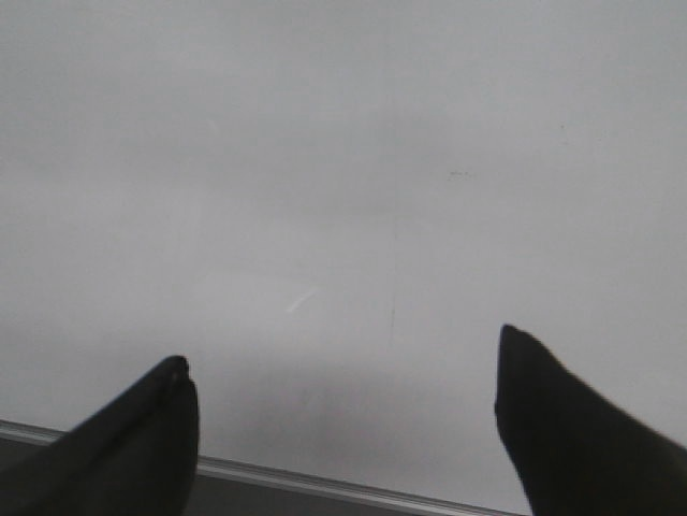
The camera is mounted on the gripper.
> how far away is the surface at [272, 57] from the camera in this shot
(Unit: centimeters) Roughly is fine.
26 cm
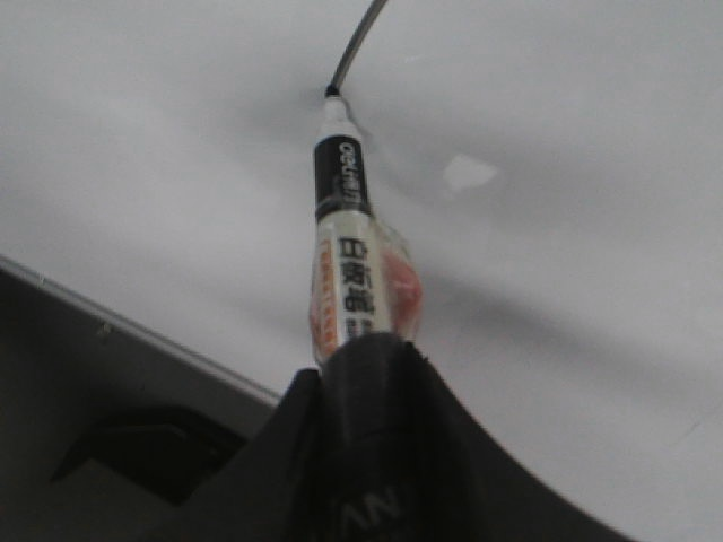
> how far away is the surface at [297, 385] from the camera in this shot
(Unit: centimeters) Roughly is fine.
11 cm
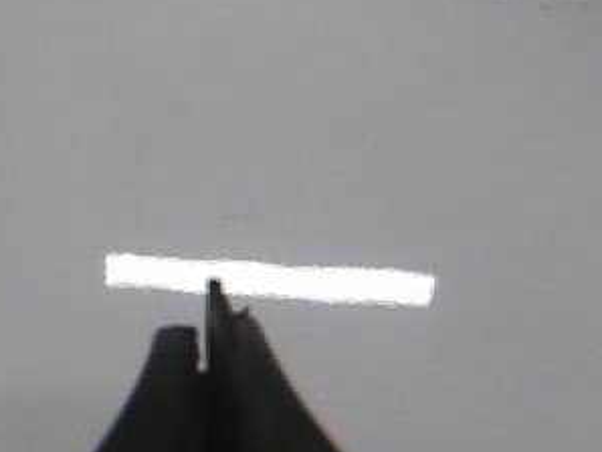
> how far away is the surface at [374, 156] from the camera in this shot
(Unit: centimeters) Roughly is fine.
35 cm
